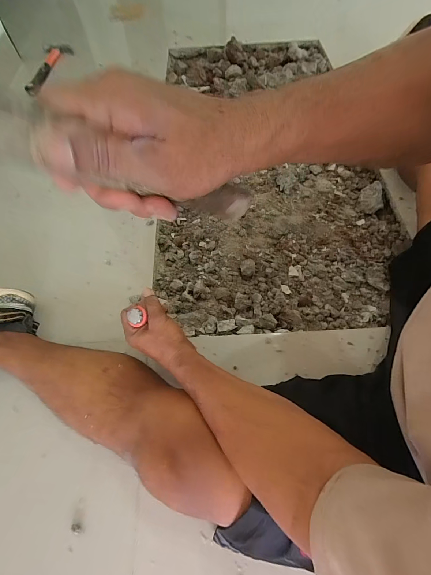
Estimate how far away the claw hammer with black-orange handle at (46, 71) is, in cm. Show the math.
Endpoints: (68, 45), (25, 91)
True span ~ 23.3 cm
Apparent span = sqrt((68 - 25)**2 + (91 - 45)**2) = 63 px
Focal length ~ 280 px
Depth = focal length * true span / apparent span = 280 * 23.3 / 63 = 103.6 cm
